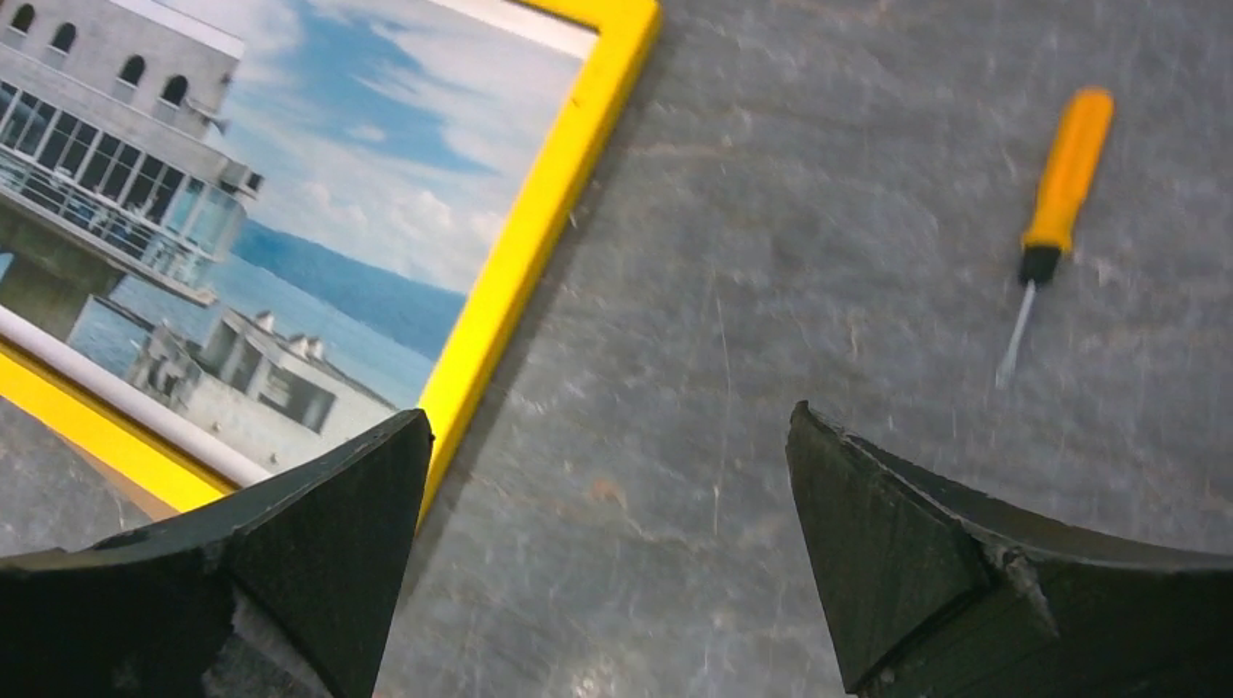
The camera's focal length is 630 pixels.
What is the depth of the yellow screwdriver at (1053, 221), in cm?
28.1
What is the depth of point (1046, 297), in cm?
28.0
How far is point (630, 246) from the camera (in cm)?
31.8
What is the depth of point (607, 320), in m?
0.316
